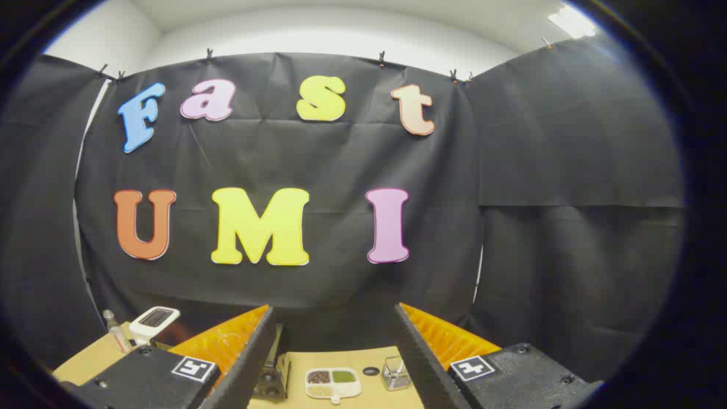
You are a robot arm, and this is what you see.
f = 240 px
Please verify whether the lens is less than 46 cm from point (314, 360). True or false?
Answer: False
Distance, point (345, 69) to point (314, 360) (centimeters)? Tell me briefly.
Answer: In the real scene, point (345, 69) and point (314, 360) are separated by 133.7 cm, point to point.
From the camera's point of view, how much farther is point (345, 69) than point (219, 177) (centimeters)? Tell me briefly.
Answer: Compared with point (219, 177), point (345, 69) is farther from the lens by 17.3 cm.
